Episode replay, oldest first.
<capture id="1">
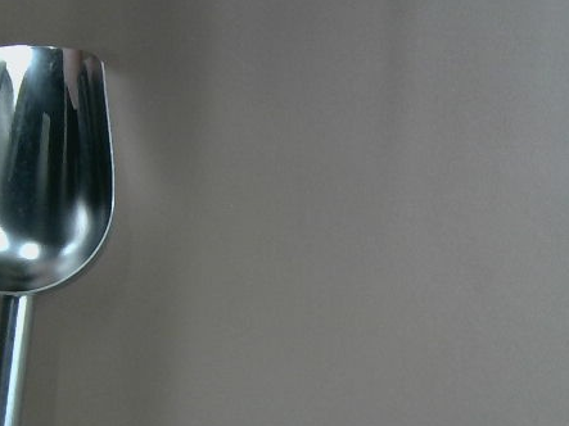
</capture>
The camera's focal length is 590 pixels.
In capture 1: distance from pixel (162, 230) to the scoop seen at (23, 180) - 8.1 cm
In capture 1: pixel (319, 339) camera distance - 36.5 cm
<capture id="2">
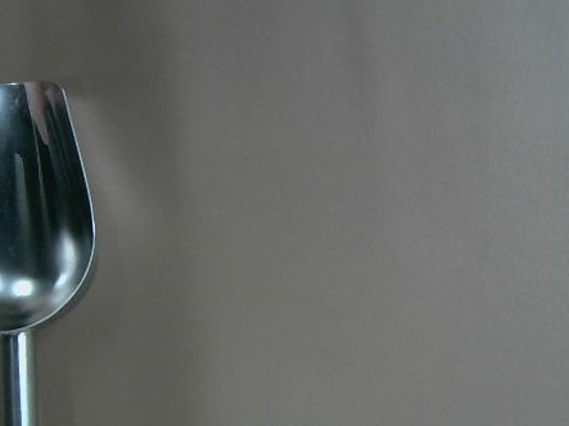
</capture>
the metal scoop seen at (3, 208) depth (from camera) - 35.2 cm
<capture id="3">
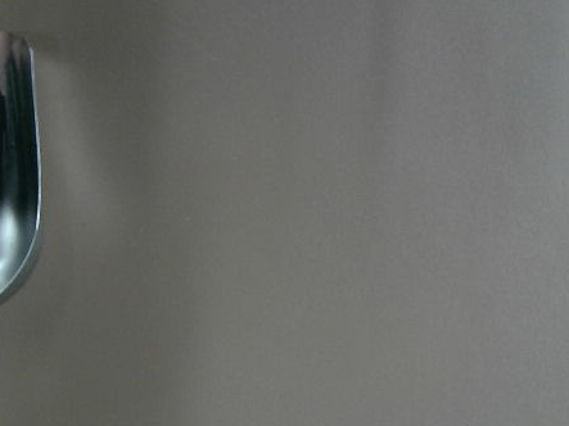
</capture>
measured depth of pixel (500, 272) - 31.2 cm
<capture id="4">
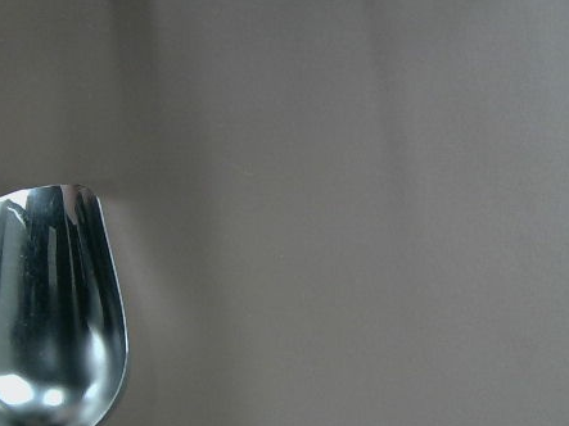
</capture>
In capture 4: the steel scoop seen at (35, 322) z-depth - 34.2 cm
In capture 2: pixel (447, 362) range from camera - 35.5 cm
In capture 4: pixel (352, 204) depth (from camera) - 34.9 cm
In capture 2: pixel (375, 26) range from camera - 36.3 cm
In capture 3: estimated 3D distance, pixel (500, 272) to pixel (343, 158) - 10.4 cm
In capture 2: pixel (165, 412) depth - 36.2 cm
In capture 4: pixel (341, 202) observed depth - 35.0 cm
